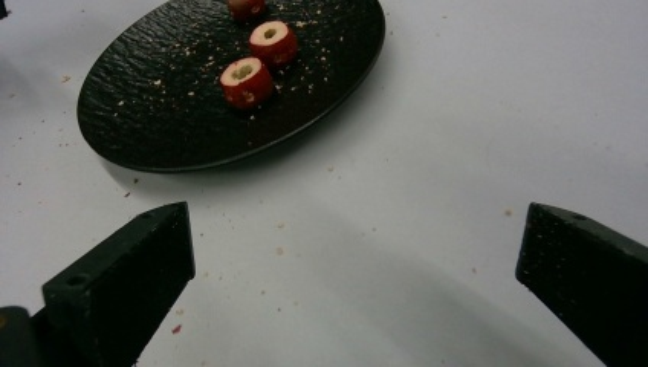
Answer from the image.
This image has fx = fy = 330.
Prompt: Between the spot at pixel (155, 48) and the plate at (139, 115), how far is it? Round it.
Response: 3 inches.

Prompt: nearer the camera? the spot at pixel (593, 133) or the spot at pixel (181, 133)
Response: The spot at pixel (593, 133).

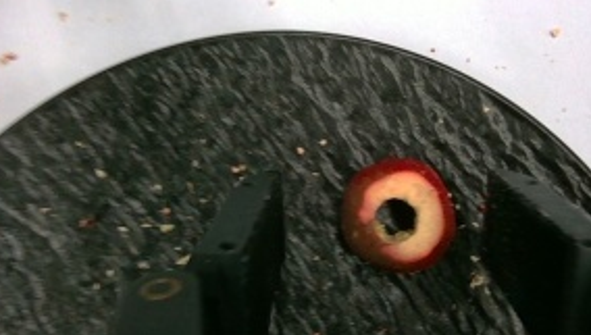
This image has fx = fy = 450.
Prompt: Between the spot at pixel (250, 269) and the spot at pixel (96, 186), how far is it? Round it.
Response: 3 inches.

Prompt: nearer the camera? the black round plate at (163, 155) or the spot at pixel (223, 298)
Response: The spot at pixel (223, 298).

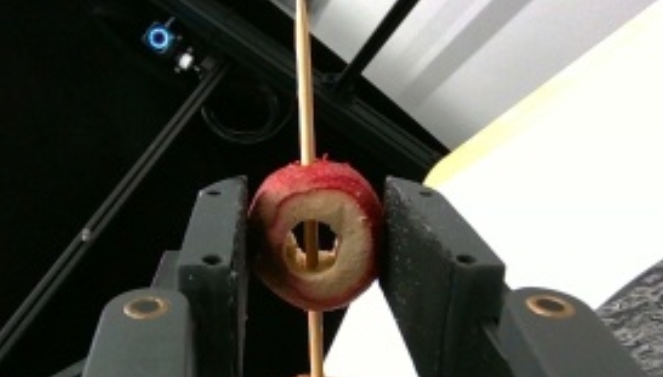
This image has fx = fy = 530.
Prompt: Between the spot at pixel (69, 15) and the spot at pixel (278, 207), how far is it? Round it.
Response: 61 inches.

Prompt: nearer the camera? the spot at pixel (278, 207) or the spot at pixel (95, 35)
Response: The spot at pixel (278, 207).

